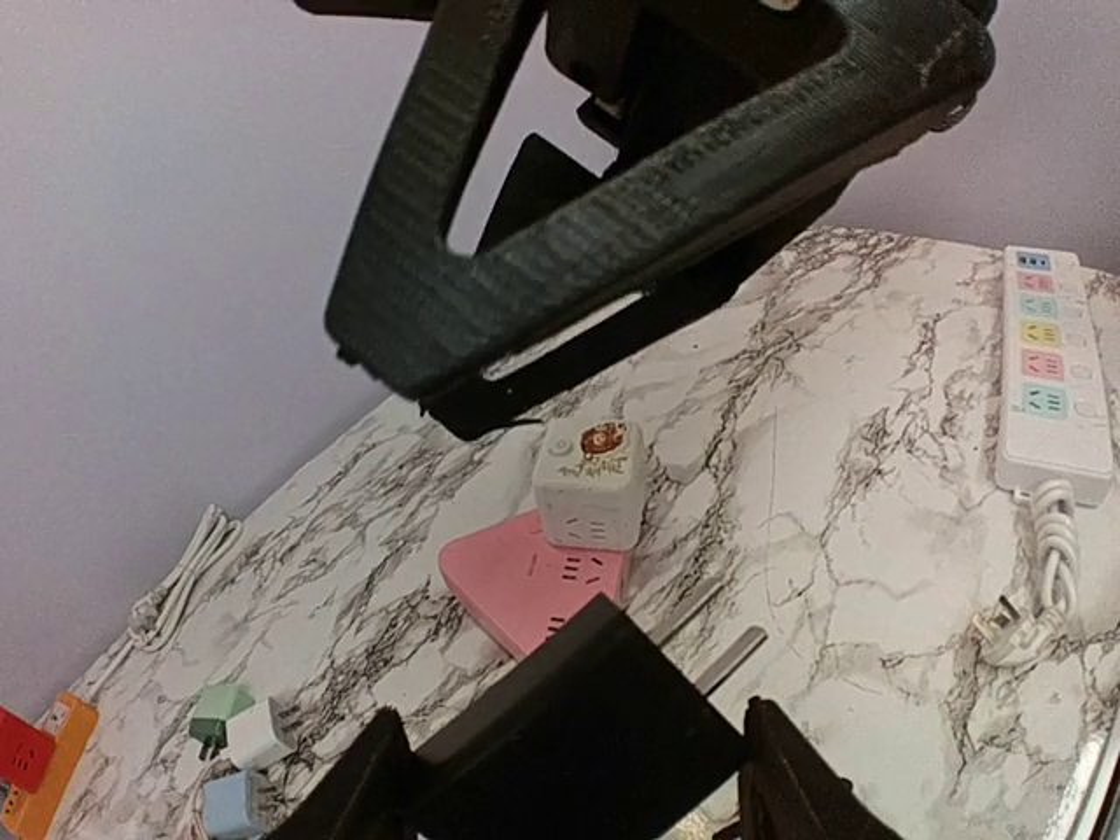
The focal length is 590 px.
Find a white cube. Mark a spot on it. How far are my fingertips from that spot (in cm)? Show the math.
Where the fingertips would meet: at (576, 739), depth ≈ 9.3 cm
White cube: at (588, 473), depth ≈ 31.7 cm
Forward = object depth - fingertip depth = 31.7 - 9.3 = 22.4 cm
Right of the fingertips ≈ 0.8 cm
Down from the fingertips ≈ -3.1 cm
Straight-line distance = √(forward² + right² + down²) = √(22.4² + 0.8² + (-3.1)²) = 22.6 cm
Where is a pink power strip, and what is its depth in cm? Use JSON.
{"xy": [518, 585], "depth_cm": 33.7}
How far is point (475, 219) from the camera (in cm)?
70.0
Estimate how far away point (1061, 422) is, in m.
0.289
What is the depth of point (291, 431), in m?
0.607
